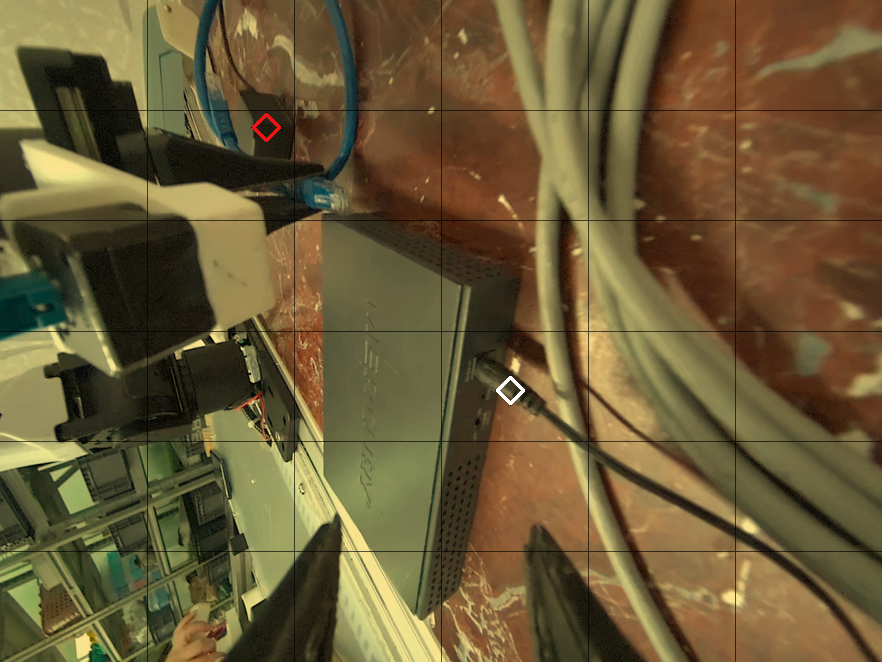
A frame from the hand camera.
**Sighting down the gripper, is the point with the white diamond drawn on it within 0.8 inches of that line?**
no

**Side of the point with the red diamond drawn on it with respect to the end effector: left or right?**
left

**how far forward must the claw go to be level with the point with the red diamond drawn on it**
approximately 8 inches

